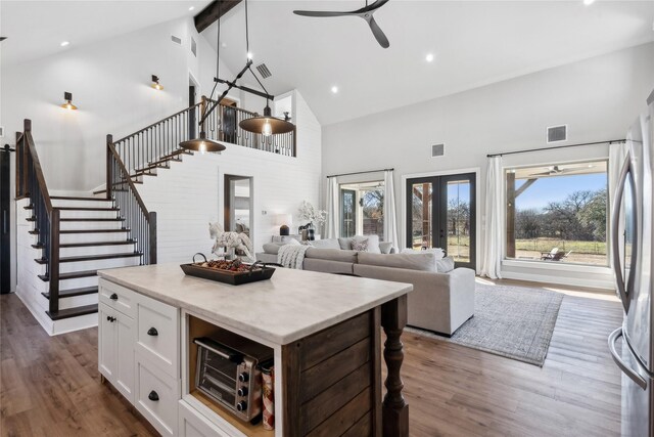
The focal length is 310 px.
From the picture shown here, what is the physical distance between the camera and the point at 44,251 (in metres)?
3.91

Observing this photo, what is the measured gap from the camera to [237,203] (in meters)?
8.14

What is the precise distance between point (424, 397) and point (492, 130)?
19.6 ft

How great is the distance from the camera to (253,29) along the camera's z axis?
752 centimetres

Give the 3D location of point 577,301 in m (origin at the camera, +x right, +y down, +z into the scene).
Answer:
(3.77, 1.24, 4.69)

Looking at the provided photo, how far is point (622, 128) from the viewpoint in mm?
5219

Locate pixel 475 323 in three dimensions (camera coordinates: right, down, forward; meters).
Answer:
(1.77, 1.25, 3.71)

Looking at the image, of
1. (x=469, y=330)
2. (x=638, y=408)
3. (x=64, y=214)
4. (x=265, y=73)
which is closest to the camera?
(x=638, y=408)

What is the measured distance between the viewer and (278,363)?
3.45 feet

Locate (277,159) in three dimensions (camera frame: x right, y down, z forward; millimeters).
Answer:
(-1331, -1591, 8375)

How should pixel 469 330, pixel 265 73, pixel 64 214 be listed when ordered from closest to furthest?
pixel 469 330 → pixel 64 214 → pixel 265 73

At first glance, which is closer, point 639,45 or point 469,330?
point 469,330

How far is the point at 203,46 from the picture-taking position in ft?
28.3

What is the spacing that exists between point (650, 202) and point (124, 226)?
6.06 meters

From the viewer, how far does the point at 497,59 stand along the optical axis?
5988 millimetres

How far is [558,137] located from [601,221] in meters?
1.69

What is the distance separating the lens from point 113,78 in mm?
6609

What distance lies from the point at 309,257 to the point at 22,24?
4.95 metres

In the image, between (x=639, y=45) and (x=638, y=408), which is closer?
(x=638, y=408)

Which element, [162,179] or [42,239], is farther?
[162,179]

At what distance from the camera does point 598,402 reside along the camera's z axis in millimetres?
2148

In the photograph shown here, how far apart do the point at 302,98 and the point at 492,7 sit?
517 centimetres

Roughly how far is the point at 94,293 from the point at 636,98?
860cm
